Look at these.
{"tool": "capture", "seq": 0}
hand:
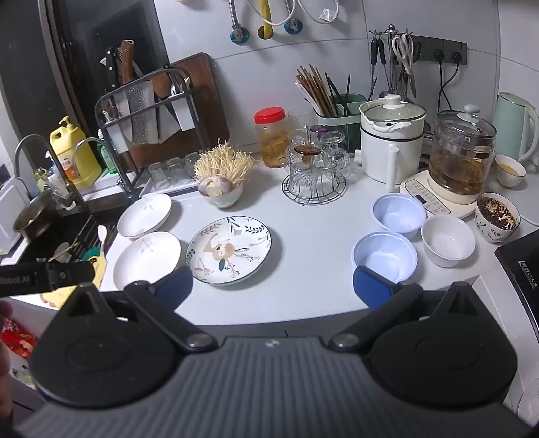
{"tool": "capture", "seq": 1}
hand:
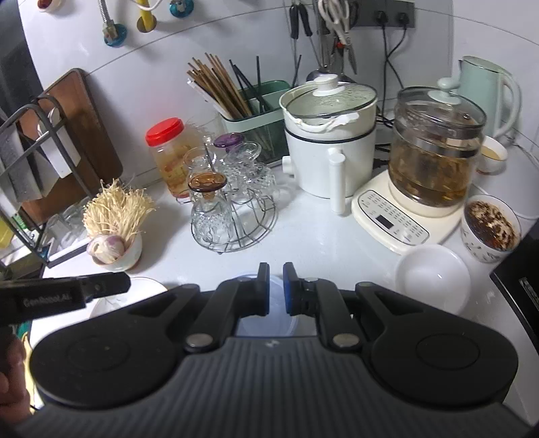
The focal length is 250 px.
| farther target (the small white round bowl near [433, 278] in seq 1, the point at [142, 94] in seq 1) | point at [142, 94] in seq 1 |
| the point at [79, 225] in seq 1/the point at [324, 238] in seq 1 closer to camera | point at [324, 238] in seq 1 |
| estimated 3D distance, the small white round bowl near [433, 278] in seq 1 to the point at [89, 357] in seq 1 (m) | 0.403 |
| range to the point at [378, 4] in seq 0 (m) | 0.523 |
